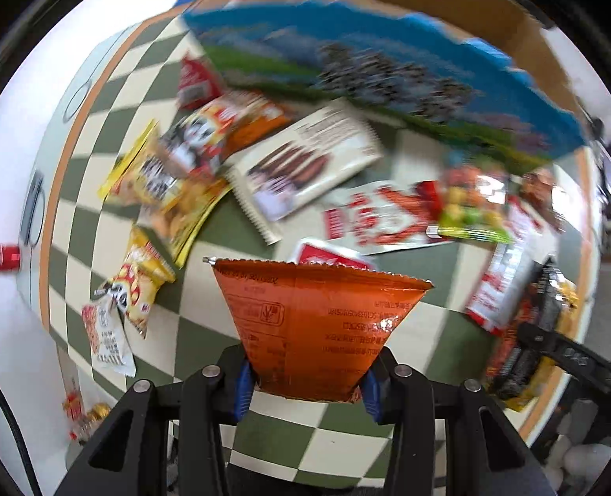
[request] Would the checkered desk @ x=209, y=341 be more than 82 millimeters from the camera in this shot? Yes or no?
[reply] yes
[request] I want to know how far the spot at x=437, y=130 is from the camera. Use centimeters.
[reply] 17.8 centimeters
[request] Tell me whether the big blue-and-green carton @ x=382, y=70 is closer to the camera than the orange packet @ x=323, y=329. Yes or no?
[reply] no
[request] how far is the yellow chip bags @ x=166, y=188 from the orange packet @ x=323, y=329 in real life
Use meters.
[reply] 0.197 meters
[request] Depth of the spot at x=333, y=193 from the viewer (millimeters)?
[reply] 195 millimeters
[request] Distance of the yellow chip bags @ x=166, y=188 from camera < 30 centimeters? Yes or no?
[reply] yes
